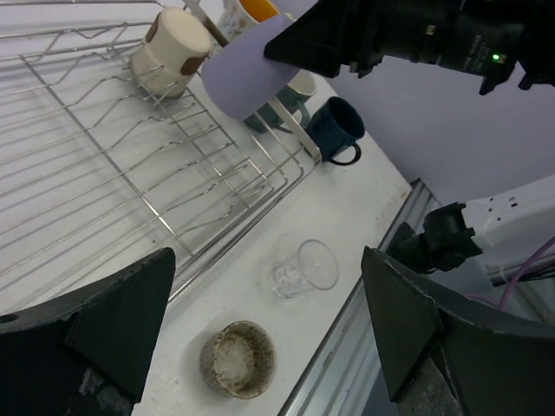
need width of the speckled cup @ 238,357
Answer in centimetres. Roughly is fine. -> 8 centimetres
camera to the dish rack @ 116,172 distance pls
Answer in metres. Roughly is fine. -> Maybe 0.38 metres.
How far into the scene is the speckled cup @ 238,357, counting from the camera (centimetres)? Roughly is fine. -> The speckled cup @ 238,357 sits about 37 centimetres away.
